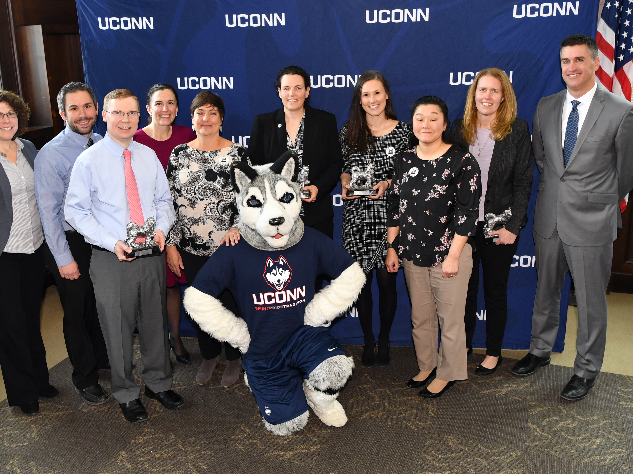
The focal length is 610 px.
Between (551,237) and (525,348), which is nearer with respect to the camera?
(551,237)

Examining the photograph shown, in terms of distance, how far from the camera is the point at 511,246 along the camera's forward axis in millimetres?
3356

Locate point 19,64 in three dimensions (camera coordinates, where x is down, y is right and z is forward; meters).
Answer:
(-1.39, -2.38, 4.69)

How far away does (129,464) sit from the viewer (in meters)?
2.76

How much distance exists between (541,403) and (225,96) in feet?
8.35

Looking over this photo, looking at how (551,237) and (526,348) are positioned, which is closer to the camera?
(551,237)

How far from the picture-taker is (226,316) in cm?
283

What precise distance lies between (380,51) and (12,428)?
9.53ft

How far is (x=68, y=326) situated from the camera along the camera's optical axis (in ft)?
10.5

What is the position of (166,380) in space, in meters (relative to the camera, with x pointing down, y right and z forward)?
(0.76, -0.80, 3.20)

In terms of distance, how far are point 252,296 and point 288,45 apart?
168 cm

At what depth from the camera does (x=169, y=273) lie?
3432 mm

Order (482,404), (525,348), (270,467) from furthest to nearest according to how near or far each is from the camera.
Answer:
(525,348)
(482,404)
(270,467)

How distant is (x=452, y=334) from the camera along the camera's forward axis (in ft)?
10.4

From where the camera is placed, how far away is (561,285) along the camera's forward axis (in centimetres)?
346

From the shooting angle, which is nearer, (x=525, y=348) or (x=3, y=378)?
(x=3, y=378)

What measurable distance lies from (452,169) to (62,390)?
2457 mm

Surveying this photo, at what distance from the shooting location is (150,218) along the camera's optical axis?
2915mm

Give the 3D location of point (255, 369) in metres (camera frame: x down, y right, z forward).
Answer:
(0.64, -0.30, 2.92)

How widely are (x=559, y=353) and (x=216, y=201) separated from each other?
2.30 metres

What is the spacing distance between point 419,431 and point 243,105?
2189mm

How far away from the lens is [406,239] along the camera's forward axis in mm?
3132

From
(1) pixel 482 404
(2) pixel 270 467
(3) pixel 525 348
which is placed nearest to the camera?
(2) pixel 270 467
